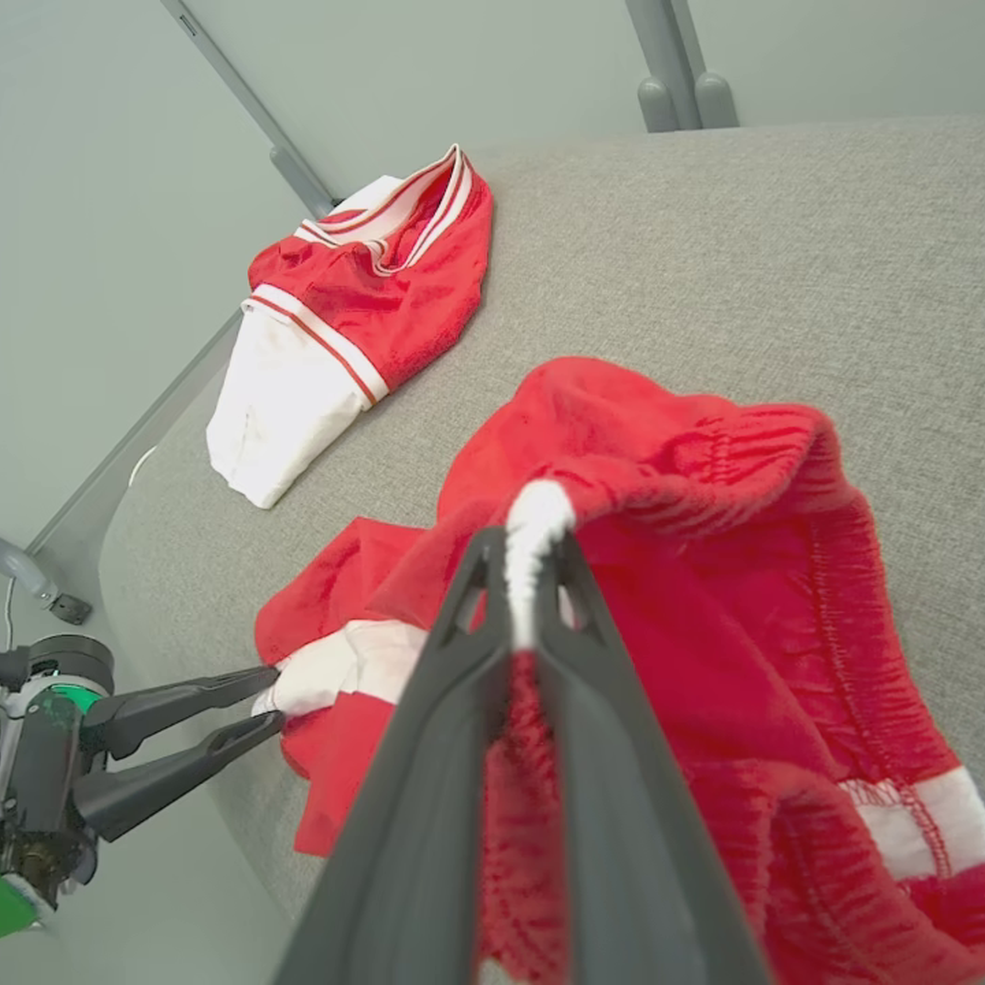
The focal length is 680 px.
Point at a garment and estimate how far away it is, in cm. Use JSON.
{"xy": [363, 298], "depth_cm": 37.1}
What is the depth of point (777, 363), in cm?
24.3
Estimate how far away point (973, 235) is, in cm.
23.8
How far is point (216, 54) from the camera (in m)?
1.013
